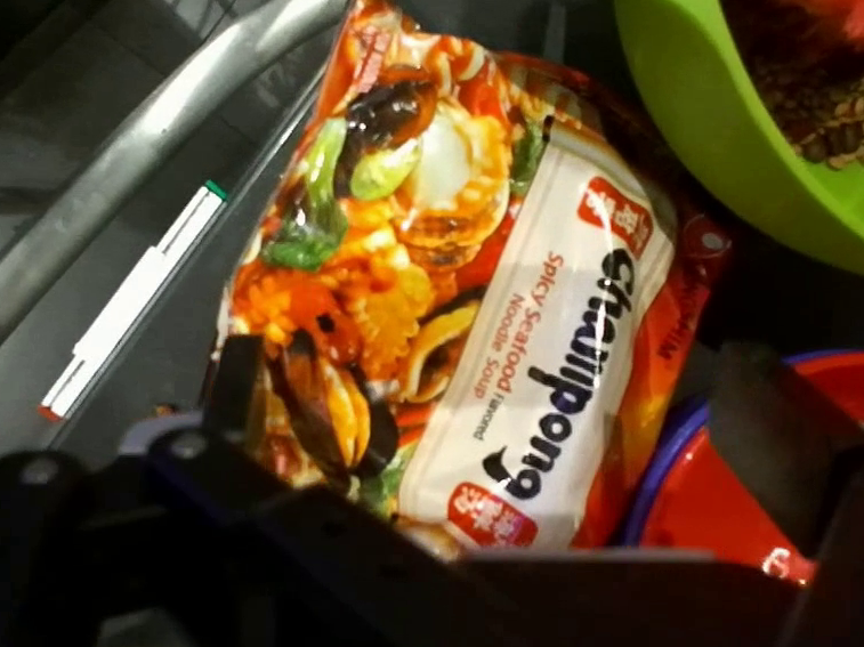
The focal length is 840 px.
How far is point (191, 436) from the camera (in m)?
0.12
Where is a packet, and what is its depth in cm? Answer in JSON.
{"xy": [468, 290], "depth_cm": 22.1}
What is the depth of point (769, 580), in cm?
9.3
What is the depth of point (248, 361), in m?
0.14
